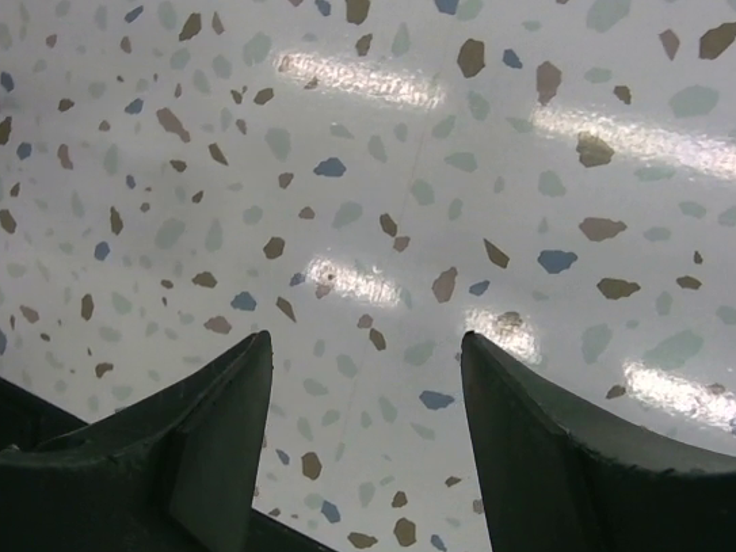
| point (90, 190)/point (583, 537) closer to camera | point (583, 537) |
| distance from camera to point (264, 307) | 34 cm |
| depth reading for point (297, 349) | 33 cm |
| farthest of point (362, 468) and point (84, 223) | point (84, 223) |
